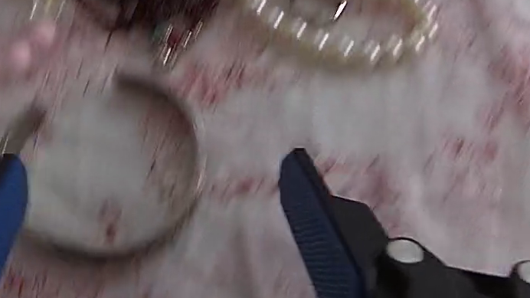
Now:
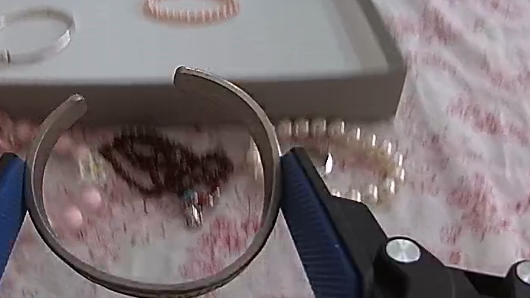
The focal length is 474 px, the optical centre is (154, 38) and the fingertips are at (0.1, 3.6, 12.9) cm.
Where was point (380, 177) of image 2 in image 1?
[406, 27]
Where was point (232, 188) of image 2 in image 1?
[217, 25]
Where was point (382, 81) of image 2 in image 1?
out of view
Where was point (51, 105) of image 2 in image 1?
out of view
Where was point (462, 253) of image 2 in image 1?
[500, 146]
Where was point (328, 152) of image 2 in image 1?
out of view
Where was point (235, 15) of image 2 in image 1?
out of view
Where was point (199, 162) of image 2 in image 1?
out of view
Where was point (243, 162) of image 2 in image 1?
out of view
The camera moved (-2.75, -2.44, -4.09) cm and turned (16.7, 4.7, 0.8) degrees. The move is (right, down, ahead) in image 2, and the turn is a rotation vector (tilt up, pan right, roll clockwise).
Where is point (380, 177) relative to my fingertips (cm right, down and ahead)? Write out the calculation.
In image 1: (406, 27)
Lens distortion: too large to triangulate
Estimated depth ≈ 20.7 cm
Right of the camera ≈ 11.1 cm
Down from the camera ≈ 6.8 cm
Offset = (right, down, depth) − fingertips = (11.1, 6.8, 20.7) − (0.1, 3.6, 12.9) = (11.0, 3.2, 7.8) cm
If I closed now, would that point be between the fingertips? no
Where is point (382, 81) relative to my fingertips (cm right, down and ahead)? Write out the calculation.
In image 1: out of view, so can't triangulate
Estimated depth ≈ 22.3 cm
Right of the camera ≈ 11.7 cm
Down from the camera ≈ 2.2 cm
Offset = (right, down, depth) − fingertips = (11.7, 2.2, 22.3) − (0.1, 3.6, 12.9) = (11.6, -1.4, 9.4) cm
If I closed now, would that point be between the fingertips? no
